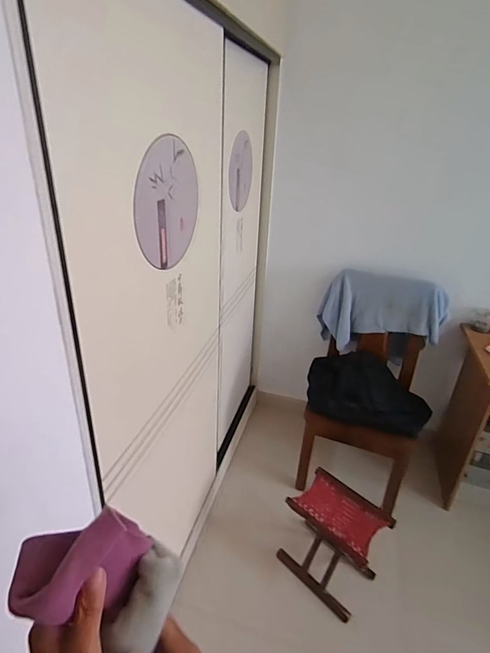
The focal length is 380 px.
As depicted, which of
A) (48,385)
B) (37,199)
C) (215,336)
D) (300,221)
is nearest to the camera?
(37,199)

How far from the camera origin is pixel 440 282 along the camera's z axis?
175.8cm

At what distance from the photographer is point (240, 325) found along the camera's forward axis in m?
1.75

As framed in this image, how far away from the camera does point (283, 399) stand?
6.418 feet

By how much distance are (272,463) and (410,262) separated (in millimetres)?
1129

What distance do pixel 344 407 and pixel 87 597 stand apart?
57.54 inches

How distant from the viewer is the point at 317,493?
1458mm

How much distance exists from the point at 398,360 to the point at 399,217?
2.203ft

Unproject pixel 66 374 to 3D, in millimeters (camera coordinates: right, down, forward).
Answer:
(-285, 75, 619)

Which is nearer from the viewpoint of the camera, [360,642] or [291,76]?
[360,642]

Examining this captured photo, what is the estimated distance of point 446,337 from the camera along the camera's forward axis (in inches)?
74.96

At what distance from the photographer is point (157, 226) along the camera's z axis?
31.62 inches

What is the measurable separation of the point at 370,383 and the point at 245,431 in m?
0.69

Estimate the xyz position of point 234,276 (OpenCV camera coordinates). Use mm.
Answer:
(-43, -208, 1563)

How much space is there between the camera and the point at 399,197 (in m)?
1.65

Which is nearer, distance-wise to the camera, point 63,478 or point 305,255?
point 63,478

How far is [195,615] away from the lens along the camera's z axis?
1.44m

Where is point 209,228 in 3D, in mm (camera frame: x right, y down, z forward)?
(-101, -283, 1092)

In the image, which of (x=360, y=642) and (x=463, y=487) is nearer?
(x=360, y=642)

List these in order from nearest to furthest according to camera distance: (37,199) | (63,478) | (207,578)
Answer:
(37,199) → (63,478) → (207,578)

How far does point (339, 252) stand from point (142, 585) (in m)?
1.61

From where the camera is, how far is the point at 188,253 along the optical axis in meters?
0.98

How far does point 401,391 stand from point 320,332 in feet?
1.49
